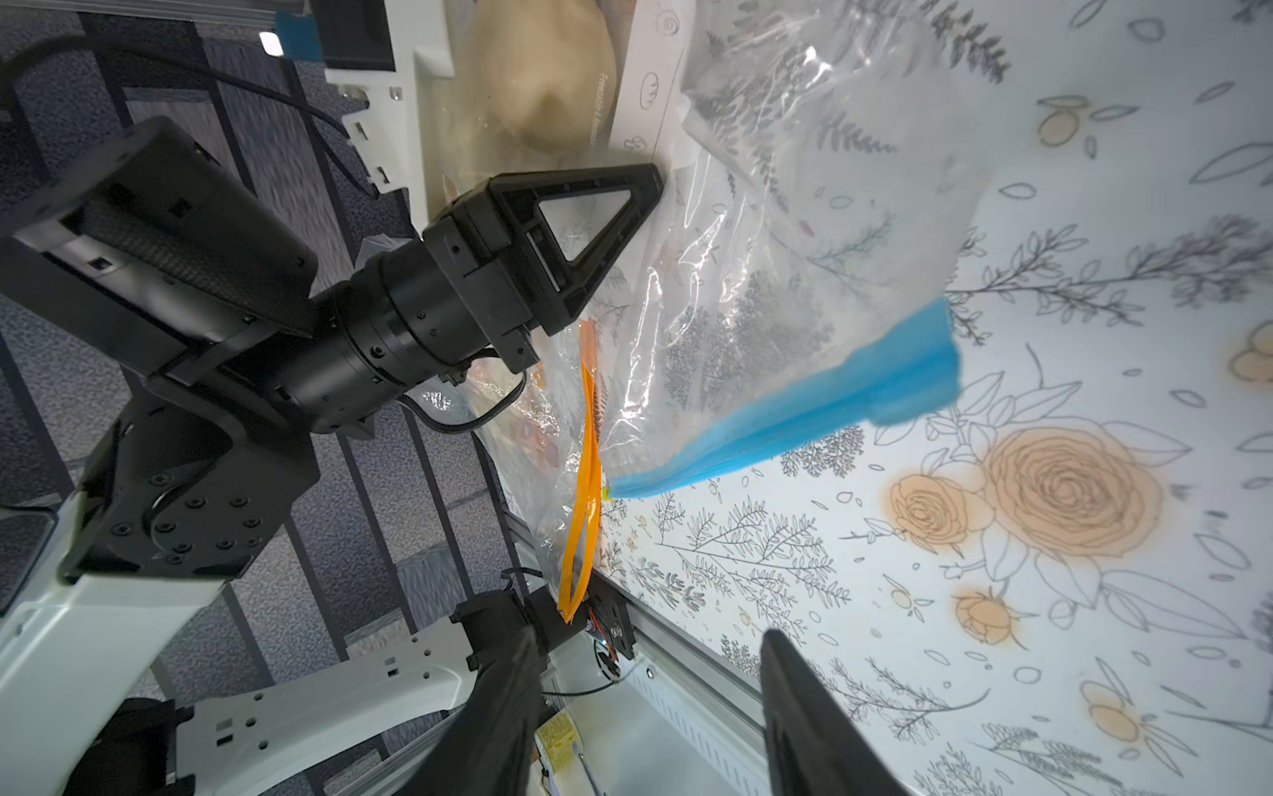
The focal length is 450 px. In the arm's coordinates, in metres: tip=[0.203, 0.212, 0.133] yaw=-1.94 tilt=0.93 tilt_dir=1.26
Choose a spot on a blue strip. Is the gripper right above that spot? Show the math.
Blue strip: pixel (899, 377)
Going straight down, the gripper lands at: (925, 447)
Error right in the image ≈ -0.015 m
Error up in the image ≈ 0.021 m
Image right, in the arm's axes = (cos(yaw), sin(yaw)) = (cos(-1.94), sin(-1.94)) = (-0.361, -0.933)
Image up, in the arm's axes = (-sin(yaw), cos(yaw)) = (0.933, -0.361)
Move = error right · image right + error up · image up = -0.015 · (-0.361, -0.933) + 0.021 · (0.933, -0.361) = (0.025, 0.006) m
Target = tip + move = (0.203, 0.212) + (0.025, 0.006) = (0.228, 0.218) m
Distance to move = √(0.025² + 0.006²) = 0.026 m
Lined up (within 0.02 m)? 0.026 ≥ 0.02, so no
